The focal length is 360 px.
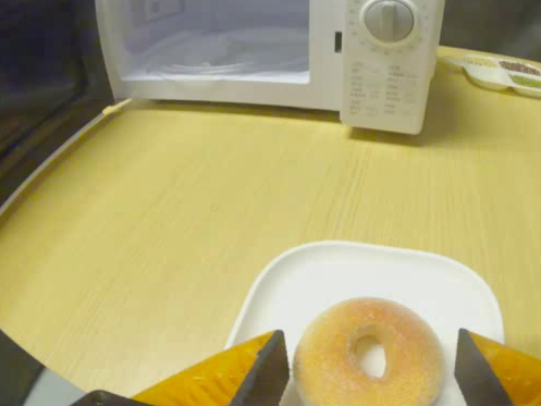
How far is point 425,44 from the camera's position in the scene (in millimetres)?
235

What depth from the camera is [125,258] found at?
0.247 metres

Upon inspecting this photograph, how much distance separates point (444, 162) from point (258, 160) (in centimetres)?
17.3

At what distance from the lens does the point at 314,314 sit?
19.1cm

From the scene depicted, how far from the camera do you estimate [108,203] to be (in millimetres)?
301

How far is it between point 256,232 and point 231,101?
21.3cm

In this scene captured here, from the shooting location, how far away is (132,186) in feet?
1.034

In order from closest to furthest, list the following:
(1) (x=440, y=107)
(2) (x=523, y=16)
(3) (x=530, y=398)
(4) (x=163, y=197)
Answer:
(3) (x=530, y=398) < (4) (x=163, y=197) < (1) (x=440, y=107) < (2) (x=523, y=16)

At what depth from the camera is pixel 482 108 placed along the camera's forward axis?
36.4 cm

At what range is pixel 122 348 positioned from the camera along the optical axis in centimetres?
18.8

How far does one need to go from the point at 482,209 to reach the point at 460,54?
502mm

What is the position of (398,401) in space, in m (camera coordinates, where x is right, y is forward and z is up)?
(0.047, 0.118, -0.097)

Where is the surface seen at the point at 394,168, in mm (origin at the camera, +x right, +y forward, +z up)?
(108, 288, 35)

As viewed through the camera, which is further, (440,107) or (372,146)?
(440,107)

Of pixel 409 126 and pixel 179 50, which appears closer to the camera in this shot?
pixel 409 126

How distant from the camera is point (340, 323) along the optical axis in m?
0.150

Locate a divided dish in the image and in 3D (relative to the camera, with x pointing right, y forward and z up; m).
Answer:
(512, 74), at (0.377, 0.426, 0.244)

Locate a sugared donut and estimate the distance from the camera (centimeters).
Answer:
(368, 360), 14.8 centimeters

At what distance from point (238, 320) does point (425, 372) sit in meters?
0.104

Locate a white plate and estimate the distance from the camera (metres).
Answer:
[365, 279], 0.202 metres
